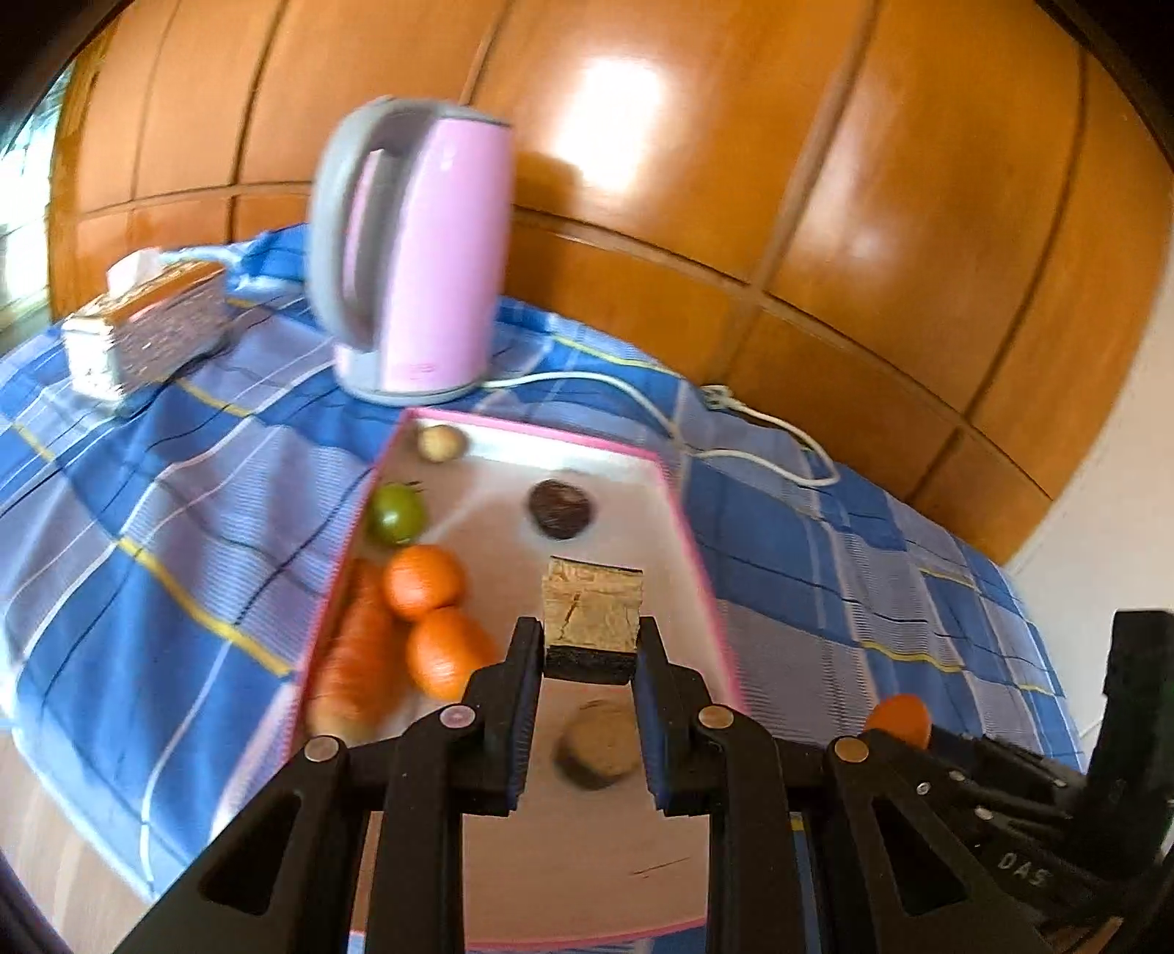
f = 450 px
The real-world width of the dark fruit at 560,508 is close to 3.9 cm.
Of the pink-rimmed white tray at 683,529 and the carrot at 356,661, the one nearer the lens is the carrot.
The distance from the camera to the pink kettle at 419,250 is 26.0 cm.
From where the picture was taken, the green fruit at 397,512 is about 22.0 cm away.
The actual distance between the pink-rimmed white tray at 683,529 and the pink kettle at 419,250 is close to 26.1 cm.
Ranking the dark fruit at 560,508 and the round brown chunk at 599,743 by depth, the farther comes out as the dark fruit.
